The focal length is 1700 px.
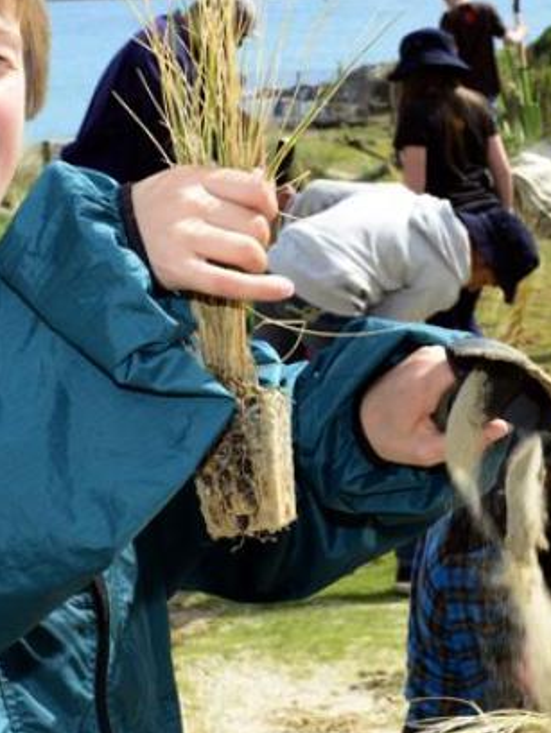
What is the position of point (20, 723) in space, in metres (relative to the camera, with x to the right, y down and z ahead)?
(-0.21, 0.30, 1.43)

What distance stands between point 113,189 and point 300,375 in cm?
45

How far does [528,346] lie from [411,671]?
6.00 metres

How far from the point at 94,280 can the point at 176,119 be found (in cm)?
43

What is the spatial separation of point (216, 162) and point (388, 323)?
22cm

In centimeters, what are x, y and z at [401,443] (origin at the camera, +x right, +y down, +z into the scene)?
(11, 7, 153)

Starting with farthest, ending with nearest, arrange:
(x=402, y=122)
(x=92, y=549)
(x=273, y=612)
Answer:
(x=402, y=122), (x=273, y=612), (x=92, y=549)

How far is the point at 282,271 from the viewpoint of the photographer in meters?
4.22

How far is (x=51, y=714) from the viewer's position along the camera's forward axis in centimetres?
145

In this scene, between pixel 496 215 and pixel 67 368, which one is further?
pixel 496 215

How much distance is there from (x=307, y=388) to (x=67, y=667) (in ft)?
1.13

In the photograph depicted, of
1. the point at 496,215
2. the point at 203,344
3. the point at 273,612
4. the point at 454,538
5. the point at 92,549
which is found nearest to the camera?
the point at 92,549

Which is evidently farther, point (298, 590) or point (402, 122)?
point (402, 122)

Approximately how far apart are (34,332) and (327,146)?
13.5 metres

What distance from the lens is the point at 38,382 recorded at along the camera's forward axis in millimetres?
1153

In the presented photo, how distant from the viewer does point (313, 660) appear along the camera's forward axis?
473cm

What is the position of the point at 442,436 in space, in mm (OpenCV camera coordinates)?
(149, 62, 1511)

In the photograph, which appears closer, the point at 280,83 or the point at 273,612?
the point at 280,83

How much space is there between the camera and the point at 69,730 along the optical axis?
1.46 metres

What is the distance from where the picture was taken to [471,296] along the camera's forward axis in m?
5.14

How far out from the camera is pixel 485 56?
1106 cm

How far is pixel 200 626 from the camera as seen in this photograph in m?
5.13

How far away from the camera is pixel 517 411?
154 centimetres
